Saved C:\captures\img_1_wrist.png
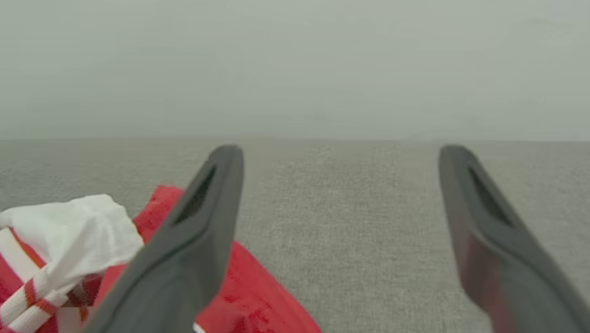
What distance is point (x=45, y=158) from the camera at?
0.479 metres

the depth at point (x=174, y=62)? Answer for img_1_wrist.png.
0.666 metres

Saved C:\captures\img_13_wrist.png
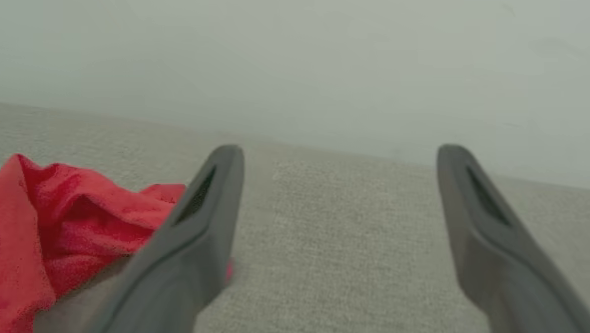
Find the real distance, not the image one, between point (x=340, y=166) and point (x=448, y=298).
0.148 metres

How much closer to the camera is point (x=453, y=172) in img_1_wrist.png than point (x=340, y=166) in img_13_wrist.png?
0.286 metres

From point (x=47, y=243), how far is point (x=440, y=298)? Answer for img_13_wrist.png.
0.201 metres

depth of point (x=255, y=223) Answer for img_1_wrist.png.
0.342 metres

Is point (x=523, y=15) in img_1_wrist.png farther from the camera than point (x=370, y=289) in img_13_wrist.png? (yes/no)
yes

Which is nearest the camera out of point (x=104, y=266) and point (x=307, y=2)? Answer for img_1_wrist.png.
point (x=104, y=266)

